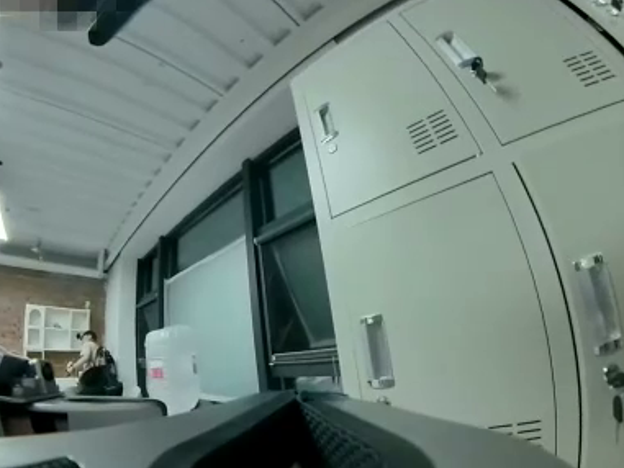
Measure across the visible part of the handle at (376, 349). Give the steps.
Actual size ≈ 10.8 cm
Opposite edges: (373, 314), (381, 388)
Apparent size = sqrt((381 - 373)^2 + (388 - 314)^2) = 74 px
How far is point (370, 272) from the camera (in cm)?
36.4
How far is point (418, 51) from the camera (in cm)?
34.1
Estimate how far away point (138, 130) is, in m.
1.610
